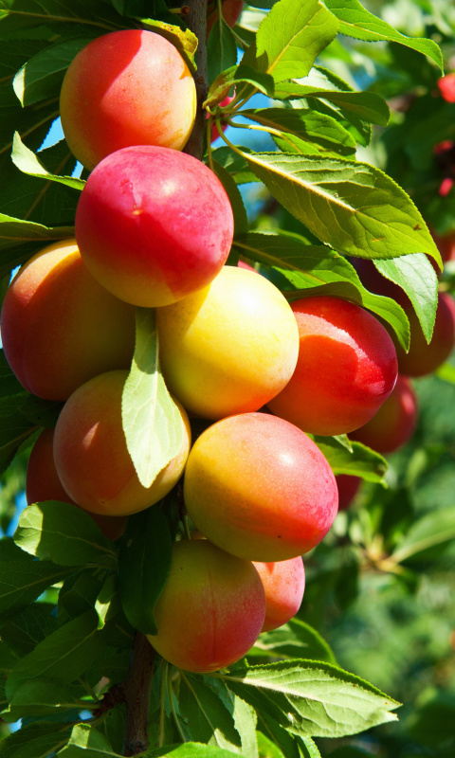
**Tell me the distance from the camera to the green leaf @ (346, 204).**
28.7 centimetres.

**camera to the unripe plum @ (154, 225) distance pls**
25.6 centimetres.

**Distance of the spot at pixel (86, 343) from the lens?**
28.2 centimetres.

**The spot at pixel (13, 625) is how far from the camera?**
30.7 centimetres.

